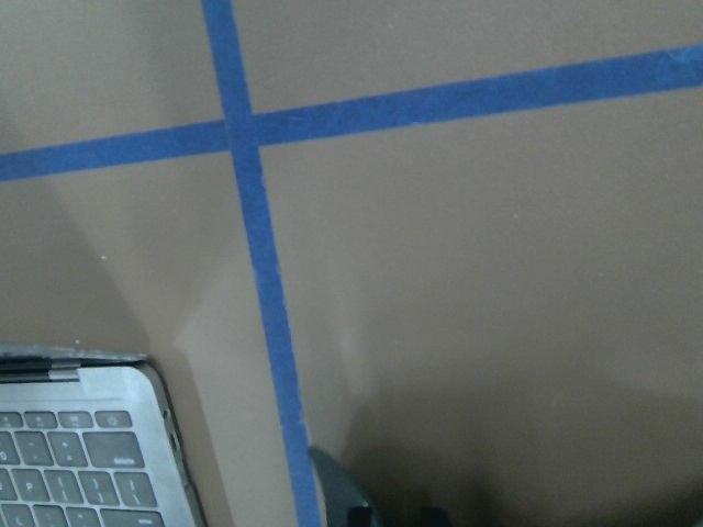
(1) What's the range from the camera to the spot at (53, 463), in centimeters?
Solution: The camera is 22 centimeters from the spot at (53, 463).
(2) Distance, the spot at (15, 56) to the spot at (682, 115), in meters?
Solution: It's about 0.21 meters.
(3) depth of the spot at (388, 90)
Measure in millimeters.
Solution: About 148 millimeters.
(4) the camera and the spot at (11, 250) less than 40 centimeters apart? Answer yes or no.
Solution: Yes
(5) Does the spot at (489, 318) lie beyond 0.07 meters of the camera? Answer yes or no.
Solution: Yes
